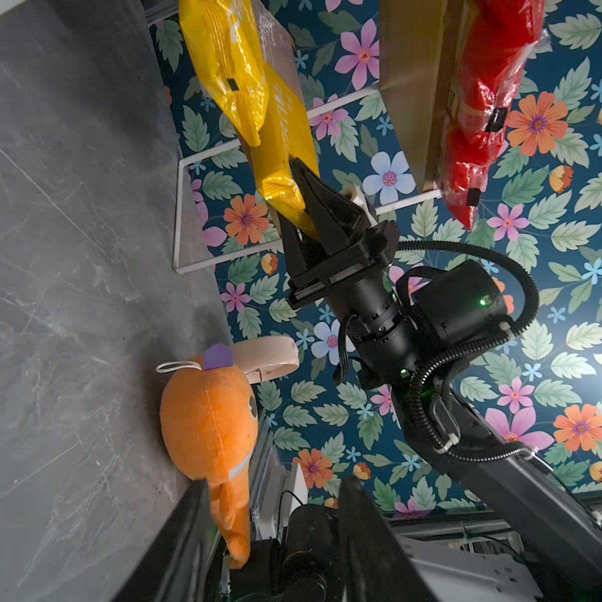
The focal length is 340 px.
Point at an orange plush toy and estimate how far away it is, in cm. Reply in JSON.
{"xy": [208, 406], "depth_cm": 30.3}
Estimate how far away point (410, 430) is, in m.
0.304
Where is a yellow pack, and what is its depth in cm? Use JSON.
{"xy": [218, 23], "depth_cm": 18.4}
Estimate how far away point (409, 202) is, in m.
0.385
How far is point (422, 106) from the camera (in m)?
0.327
